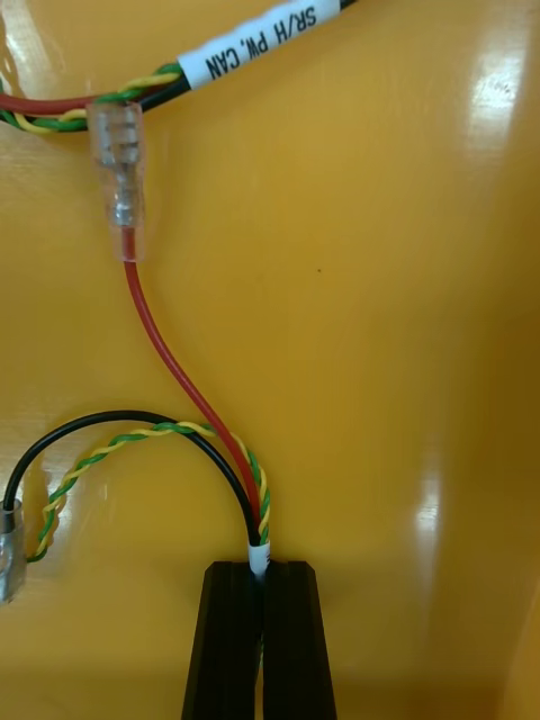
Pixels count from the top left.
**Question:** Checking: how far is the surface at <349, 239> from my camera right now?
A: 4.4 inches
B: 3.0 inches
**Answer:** B: 3.0 inches

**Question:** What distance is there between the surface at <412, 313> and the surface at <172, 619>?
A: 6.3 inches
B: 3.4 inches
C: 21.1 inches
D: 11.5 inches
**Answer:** B: 3.4 inches

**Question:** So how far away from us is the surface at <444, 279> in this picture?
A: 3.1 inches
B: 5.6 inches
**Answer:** A: 3.1 inches

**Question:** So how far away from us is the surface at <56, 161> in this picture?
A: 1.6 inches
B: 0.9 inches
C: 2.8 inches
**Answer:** C: 2.8 inches

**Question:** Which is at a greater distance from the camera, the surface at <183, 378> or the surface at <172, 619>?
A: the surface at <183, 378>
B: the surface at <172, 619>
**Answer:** B: the surface at <172, 619>

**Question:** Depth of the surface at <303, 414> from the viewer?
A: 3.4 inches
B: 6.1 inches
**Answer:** A: 3.4 inches

